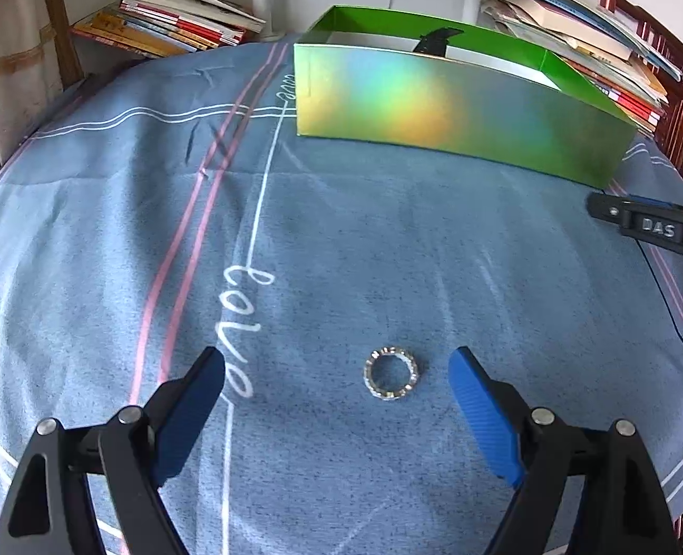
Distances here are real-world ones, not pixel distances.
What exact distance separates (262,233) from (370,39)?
0.296 m

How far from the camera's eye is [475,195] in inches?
7.61

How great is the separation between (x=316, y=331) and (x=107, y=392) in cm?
10.2

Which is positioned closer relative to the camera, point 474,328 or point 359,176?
point 474,328

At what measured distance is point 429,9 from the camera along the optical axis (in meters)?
0.418

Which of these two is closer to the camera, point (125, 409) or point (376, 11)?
point (125, 409)

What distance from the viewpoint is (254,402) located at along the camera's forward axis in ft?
0.387

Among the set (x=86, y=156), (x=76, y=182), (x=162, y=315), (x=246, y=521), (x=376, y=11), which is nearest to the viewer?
(x=246, y=521)

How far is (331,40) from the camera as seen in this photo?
0.932 ft

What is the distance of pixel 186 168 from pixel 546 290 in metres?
0.241

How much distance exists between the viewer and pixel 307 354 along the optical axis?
0.131 m

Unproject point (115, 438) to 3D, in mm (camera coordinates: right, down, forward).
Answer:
(-53, 39, 56)

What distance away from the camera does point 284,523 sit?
0.300 feet

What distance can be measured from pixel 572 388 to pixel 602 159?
19.3 cm

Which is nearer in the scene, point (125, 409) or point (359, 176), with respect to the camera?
point (125, 409)

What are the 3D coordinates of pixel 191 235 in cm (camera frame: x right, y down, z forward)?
(-8.3, -2.2, 16.4)

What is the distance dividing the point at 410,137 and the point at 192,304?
178mm

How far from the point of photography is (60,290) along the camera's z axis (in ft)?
0.455

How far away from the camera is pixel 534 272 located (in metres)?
0.160

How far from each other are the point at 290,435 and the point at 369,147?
0.618 ft

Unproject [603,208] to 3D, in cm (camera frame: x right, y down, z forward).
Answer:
(18.5, -4.6, 16.9)

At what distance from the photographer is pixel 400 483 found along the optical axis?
102 millimetres

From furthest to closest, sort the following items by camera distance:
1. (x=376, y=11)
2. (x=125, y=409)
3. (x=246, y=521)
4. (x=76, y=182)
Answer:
(x=376, y=11) → (x=76, y=182) → (x=246, y=521) → (x=125, y=409)
